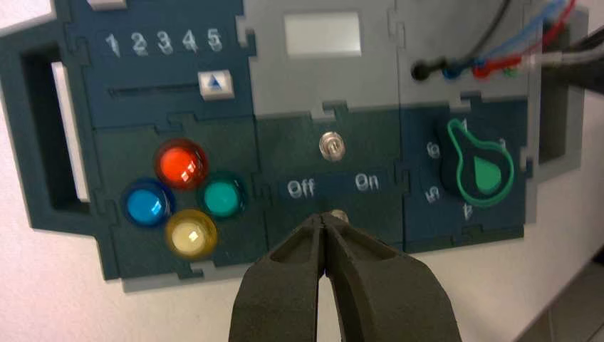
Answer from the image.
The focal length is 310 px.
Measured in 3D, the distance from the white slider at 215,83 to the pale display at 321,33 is seventy-six millimetres.
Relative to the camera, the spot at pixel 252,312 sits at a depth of seventy millimetres.
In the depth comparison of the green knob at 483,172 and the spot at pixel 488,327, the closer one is the green knob at 483,172.
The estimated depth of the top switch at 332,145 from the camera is two hundred eleven millimetres.
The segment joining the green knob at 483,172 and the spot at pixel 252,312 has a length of one hundred ninety-four millimetres.
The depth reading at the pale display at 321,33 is two hundred millimetres.
